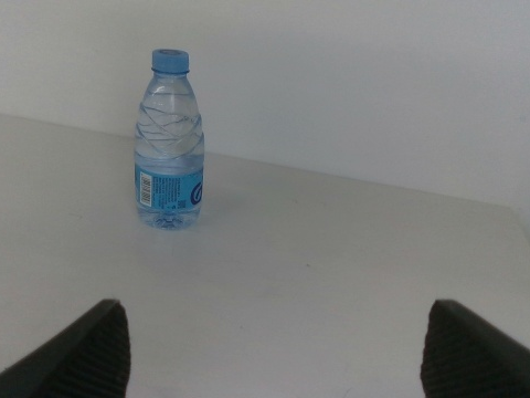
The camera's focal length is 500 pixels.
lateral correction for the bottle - left
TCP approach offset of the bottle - 13 inches
